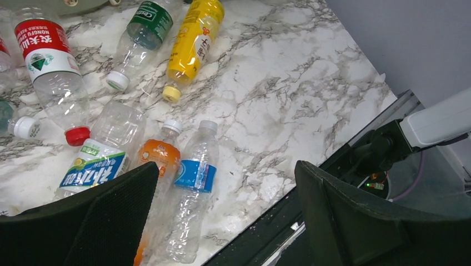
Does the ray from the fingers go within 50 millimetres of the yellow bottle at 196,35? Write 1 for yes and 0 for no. 0
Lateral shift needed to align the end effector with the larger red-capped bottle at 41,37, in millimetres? 274 millimetres left
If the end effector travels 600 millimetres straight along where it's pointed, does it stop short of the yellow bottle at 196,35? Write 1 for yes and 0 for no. 0
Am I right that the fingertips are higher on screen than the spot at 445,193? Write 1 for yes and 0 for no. 1
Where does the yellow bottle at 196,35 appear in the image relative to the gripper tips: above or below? above
